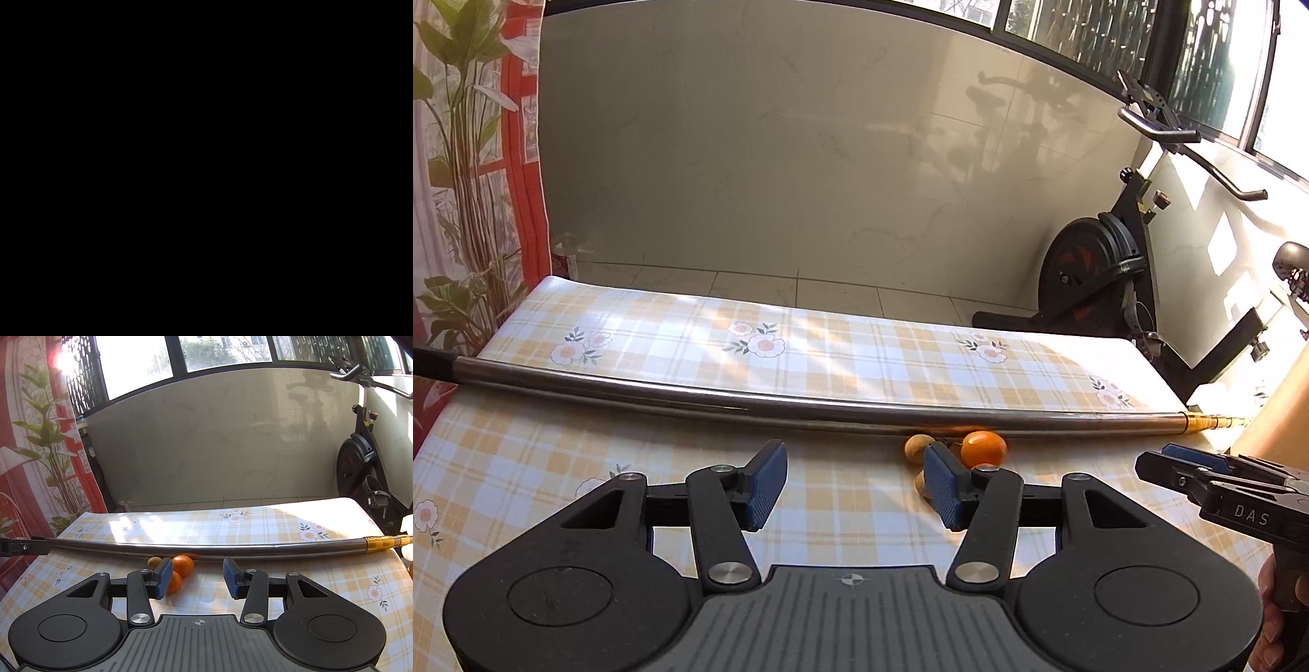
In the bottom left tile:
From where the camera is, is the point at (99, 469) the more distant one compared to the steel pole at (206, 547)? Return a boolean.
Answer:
True
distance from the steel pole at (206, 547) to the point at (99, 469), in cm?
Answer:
174.1 centimetres.
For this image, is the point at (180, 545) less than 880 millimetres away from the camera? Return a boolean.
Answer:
True
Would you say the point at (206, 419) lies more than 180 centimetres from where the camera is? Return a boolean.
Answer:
False
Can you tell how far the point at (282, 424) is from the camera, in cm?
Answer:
121.2 centimetres.
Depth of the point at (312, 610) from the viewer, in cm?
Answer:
5.6 centimetres.
